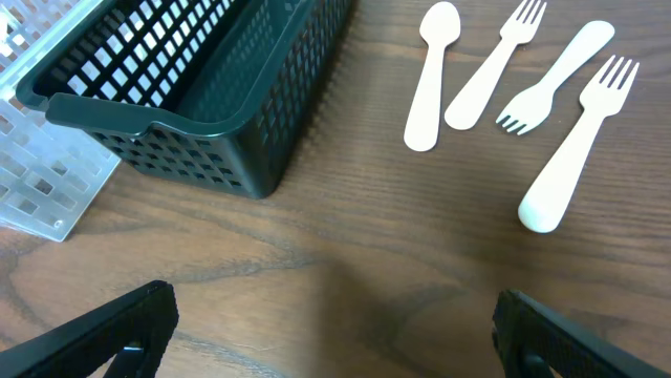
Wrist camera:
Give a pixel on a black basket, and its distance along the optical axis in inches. [157, 116], 5.6 in
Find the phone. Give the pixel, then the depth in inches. no phone in this image
